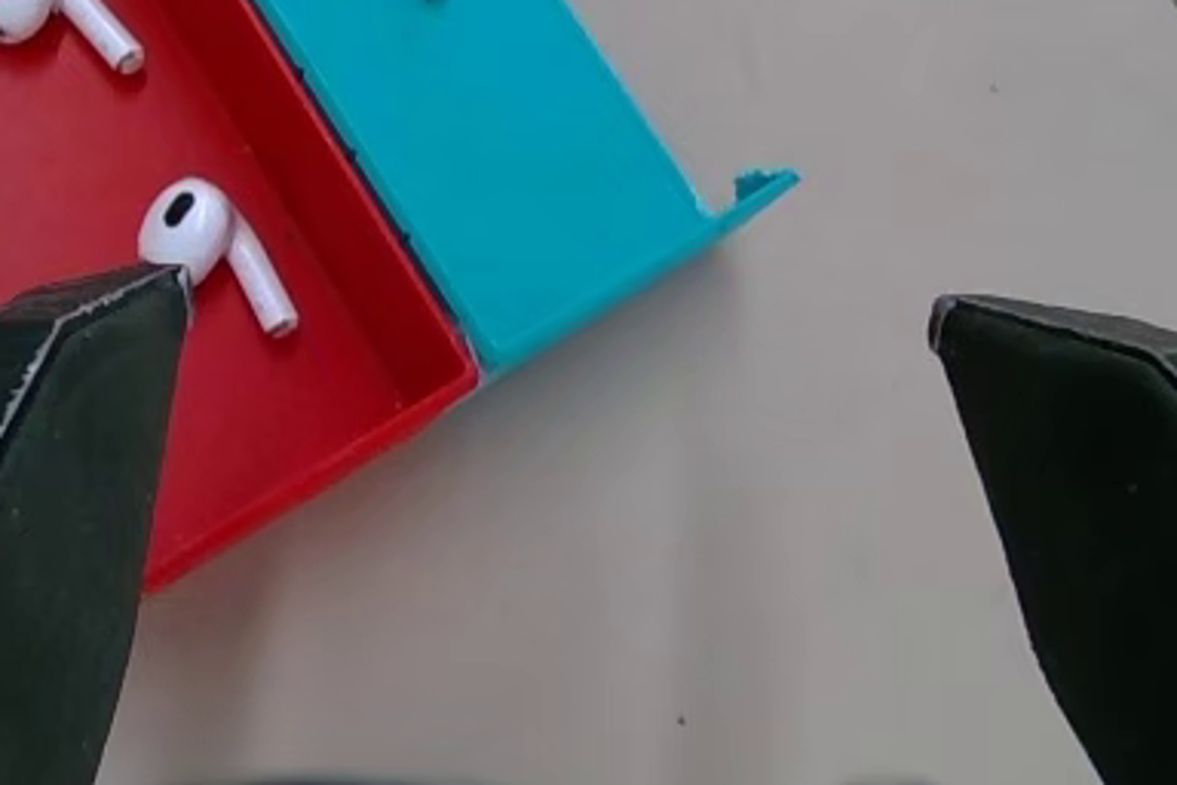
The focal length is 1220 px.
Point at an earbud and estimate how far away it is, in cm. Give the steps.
Position in the image: (188, 228)
Endpoints: (151, 205), (282, 285)
Span in the image = √((282 - 151)² + (285 - 205)²) = 153 px
Physical span ≈ 2.5 cm
Distance = focal length · physical span / span in the image = 1220 · 2.5 / 153 = 19.9 cm
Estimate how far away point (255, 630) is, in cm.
18.8
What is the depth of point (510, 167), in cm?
23.2
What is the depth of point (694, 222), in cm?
23.9
